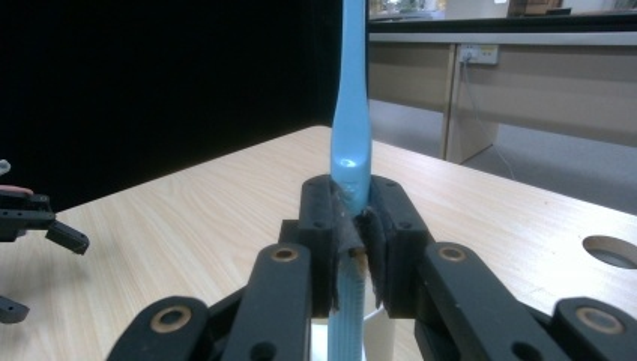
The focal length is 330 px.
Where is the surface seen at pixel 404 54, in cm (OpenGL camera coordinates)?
(42.7, 61.6, -160.0)

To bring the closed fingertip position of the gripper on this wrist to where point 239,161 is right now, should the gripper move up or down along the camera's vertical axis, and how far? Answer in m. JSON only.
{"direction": "up", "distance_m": 0.040}

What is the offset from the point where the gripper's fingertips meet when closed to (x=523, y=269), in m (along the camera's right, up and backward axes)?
(0.183, -0.077, -0.190)

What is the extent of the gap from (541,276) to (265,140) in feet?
1.824

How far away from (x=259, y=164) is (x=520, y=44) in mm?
1200

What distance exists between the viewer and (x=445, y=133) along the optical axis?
62.53 inches

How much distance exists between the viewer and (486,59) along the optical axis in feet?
4.364

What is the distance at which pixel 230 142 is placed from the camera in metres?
0.669

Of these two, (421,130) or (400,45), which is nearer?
(400,45)

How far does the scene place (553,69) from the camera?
1.193m

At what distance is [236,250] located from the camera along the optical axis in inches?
14.35

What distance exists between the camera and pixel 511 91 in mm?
1320

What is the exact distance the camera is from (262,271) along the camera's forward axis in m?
0.064

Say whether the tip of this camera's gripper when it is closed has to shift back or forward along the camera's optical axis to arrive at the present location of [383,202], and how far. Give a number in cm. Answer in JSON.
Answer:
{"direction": "back", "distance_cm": 2.7}

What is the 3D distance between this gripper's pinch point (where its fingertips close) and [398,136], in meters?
1.836

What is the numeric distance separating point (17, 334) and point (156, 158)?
1.161 feet

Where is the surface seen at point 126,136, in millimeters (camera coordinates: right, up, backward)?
(-327, 76, -556)

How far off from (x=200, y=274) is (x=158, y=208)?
0.174 metres

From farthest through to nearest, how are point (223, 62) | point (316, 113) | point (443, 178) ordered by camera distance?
point (316, 113) → point (223, 62) → point (443, 178)

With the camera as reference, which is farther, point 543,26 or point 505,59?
point 505,59

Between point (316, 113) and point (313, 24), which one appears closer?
point (313, 24)

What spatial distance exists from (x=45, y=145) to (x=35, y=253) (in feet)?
0.625

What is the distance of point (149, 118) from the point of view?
1.865ft

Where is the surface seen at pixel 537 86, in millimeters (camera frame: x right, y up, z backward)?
(845, 362, -1249)

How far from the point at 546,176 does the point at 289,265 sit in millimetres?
1853

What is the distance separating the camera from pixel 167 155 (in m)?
0.604

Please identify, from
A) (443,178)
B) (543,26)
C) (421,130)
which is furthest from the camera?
(421,130)
